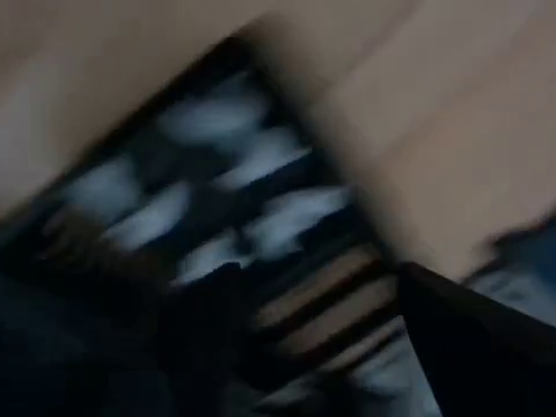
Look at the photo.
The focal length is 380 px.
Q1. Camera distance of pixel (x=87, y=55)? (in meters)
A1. 0.132 m

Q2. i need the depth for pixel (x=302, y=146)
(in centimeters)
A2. 17.1 cm

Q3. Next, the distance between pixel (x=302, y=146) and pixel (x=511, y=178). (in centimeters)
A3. 15.1 cm

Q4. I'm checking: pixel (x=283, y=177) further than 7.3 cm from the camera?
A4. yes

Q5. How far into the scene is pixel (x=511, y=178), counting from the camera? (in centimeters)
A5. 23.2 cm

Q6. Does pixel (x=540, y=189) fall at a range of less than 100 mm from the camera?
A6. no

